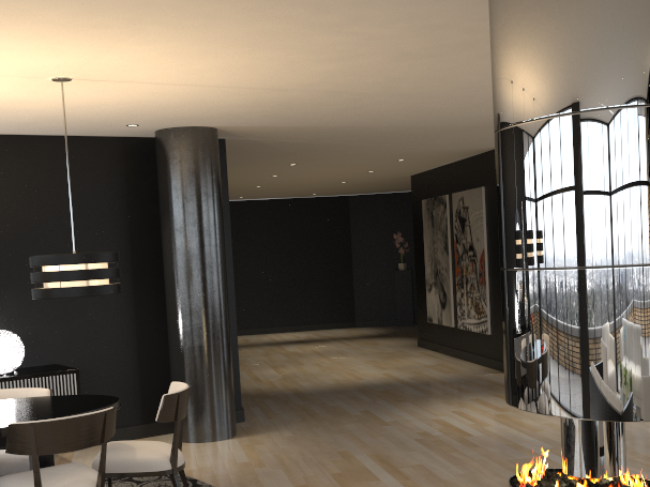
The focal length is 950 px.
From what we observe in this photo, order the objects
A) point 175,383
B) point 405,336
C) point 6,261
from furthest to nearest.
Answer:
point 405,336 → point 6,261 → point 175,383

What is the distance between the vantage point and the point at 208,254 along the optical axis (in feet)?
26.9

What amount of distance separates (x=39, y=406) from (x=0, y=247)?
264cm

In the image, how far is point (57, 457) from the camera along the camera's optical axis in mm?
7811

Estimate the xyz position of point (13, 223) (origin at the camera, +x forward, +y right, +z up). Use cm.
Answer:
(796, -263, 17)

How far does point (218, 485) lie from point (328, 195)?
42.5 feet

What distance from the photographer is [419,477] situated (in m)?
6.48

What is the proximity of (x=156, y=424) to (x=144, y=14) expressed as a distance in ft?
16.4

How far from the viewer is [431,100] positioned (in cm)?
750

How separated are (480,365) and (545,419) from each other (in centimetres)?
397

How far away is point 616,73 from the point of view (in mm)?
3590

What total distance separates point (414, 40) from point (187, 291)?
3623 millimetres

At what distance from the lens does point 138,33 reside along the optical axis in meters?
4.78

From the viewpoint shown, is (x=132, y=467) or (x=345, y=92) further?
(x=345, y=92)

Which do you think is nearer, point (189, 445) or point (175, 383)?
point (175, 383)

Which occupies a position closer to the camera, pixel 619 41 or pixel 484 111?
pixel 619 41

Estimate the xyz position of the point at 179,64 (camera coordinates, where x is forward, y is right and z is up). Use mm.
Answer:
(5584, -849, 1035)

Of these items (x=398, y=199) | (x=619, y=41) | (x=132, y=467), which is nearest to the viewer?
(x=619, y=41)

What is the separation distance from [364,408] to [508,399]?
18.0 ft

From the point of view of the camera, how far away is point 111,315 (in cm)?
840

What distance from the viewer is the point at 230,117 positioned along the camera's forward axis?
306 inches

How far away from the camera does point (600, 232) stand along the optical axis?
11.9 feet

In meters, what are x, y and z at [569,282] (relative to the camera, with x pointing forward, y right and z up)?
(3.70, 0.95, -0.15)
